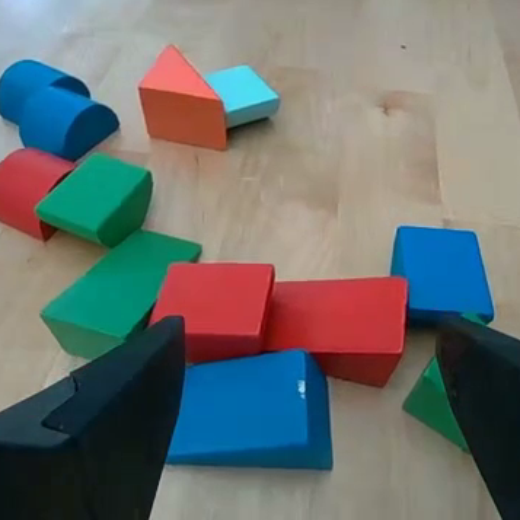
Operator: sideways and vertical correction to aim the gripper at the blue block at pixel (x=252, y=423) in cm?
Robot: 1.3 left, 3.3 down
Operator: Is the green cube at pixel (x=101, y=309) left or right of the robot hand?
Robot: left
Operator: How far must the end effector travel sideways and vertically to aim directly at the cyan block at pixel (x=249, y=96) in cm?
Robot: 1.8 left, 5.3 up
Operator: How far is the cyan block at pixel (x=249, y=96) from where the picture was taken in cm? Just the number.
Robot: 23.1
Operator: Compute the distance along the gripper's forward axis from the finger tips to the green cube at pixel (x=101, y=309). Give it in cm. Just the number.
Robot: 4.1
